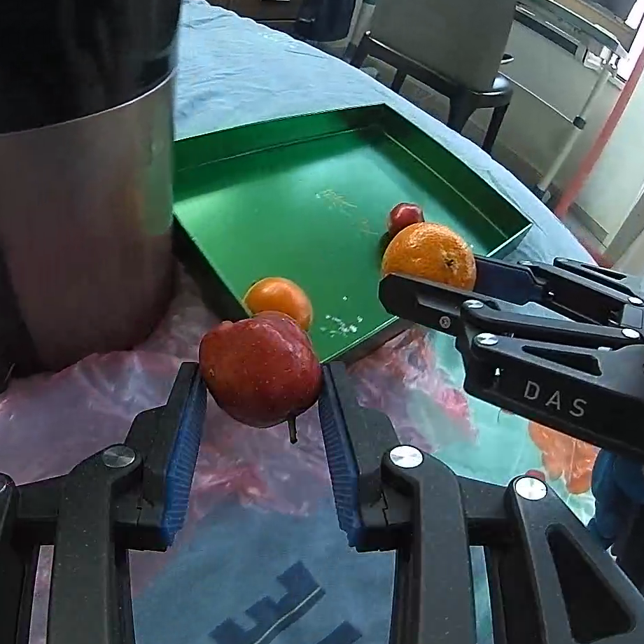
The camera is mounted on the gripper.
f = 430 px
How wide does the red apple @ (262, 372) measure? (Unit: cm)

3.0 cm

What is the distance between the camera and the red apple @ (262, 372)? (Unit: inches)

4.0 in

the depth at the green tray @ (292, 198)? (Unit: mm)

356 mm

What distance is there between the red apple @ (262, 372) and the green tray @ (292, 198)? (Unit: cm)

26.8 cm

